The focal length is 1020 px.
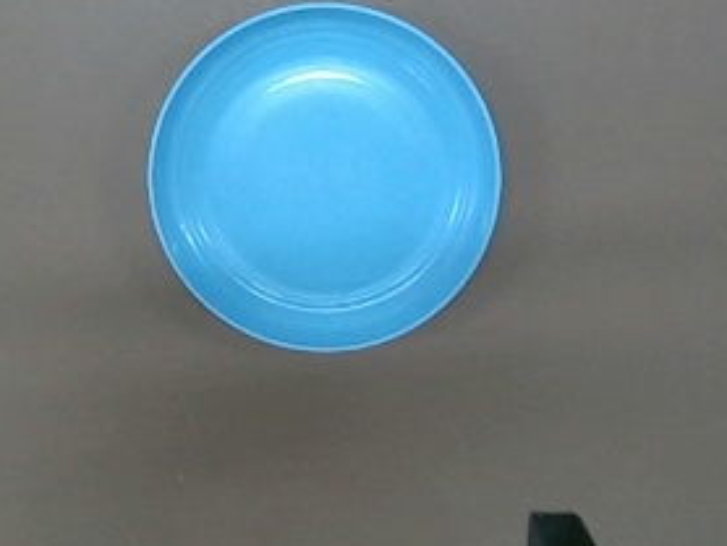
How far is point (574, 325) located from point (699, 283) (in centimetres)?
7.7

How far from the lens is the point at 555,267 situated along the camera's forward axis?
608 mm

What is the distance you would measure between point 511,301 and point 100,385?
9.83 inches

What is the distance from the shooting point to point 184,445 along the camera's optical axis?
62.2 centimetres

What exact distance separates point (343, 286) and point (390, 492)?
13.4 centimetres

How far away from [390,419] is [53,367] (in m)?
0.204

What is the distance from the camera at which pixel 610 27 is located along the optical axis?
22.76 inches

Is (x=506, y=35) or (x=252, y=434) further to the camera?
(x=252, y=434)

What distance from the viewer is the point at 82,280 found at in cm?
59.6

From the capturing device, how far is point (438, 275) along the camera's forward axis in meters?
0.586

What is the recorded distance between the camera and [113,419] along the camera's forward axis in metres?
0.616

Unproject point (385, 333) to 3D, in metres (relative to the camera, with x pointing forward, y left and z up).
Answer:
(0.589, -0.012, -0.033)

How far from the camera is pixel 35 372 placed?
607 mm

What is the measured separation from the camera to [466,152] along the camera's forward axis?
0.574 metres

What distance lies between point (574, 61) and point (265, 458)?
11.73 inches

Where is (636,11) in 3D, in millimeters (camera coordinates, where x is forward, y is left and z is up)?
(577, -156, 150)

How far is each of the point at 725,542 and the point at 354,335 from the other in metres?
0.265

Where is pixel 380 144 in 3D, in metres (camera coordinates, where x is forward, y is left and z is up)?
(0.577, -0.009, 0.074)

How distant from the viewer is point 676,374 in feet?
2.054

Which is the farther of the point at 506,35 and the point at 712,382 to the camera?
the point at 712,382
